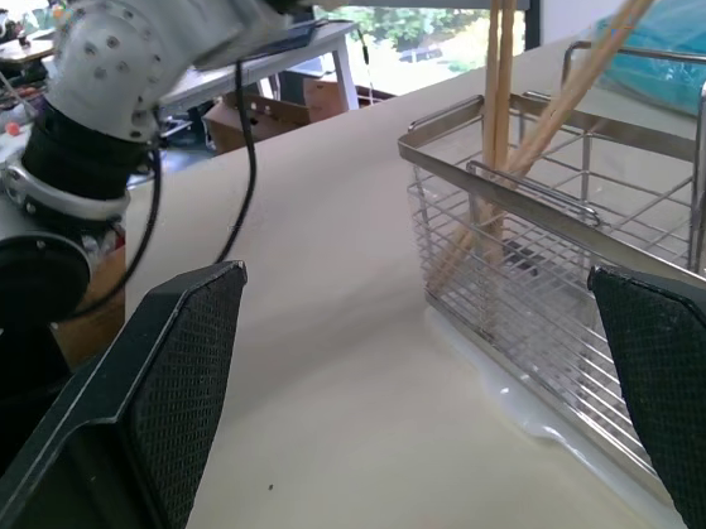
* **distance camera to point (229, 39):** 10 inches
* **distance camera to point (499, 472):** 10 inches
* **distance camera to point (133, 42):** 10 inches
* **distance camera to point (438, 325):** 14 inches
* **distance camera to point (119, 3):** 10 inches
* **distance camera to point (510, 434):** 11 inches
